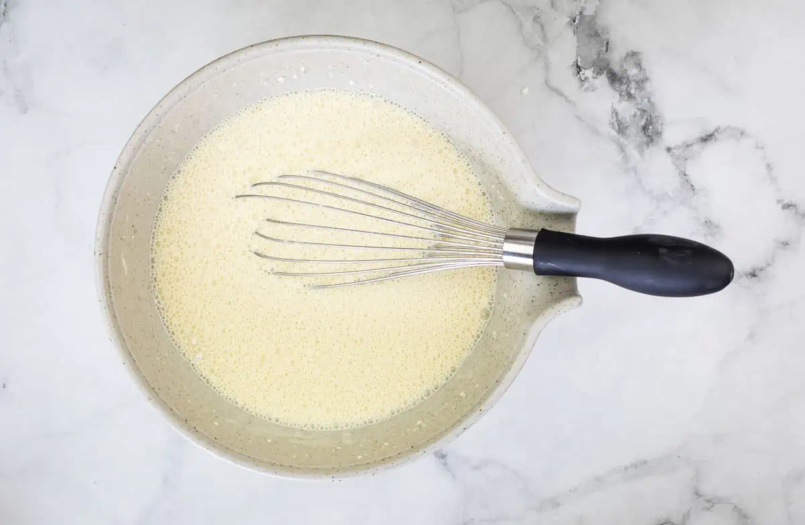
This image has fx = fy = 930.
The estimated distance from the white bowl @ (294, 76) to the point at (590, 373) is 26.0 centimetres.
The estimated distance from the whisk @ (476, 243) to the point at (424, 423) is 10.9 centimetres.
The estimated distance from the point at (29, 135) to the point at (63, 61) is 5.2 centimetres.
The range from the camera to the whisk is 52.9 centimetres.
